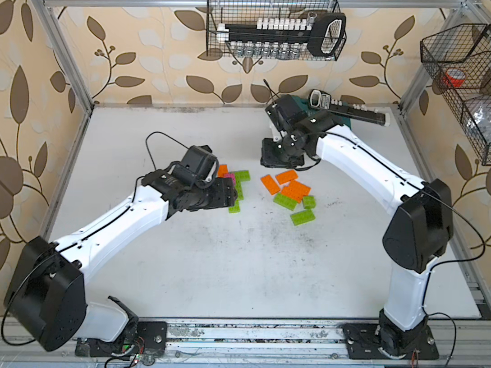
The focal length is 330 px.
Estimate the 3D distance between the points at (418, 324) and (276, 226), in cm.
38.9
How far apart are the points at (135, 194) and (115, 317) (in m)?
0.25
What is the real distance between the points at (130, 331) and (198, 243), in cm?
29.2
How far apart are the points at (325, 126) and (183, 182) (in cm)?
29.0
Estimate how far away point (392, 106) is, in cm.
124.8
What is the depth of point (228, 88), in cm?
120.0
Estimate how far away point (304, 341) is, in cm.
76.7
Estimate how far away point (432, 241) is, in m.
0.52
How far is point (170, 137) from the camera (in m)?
0.75
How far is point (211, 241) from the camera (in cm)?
91.1
